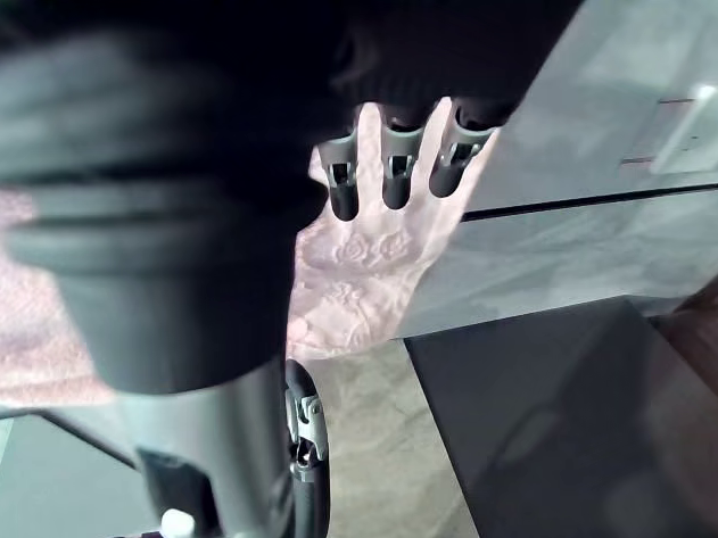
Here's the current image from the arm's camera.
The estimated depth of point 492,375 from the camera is 47.5 centimeters.
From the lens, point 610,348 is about 53.9 centimeters away.
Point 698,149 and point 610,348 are 32.3 centimeters apart.
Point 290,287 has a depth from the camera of 6.5 centimeters.
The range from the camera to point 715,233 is 47.0 centimeters.
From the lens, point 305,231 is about 21.8 centimeters away.
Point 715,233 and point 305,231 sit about 57.9 centimeters from each other.
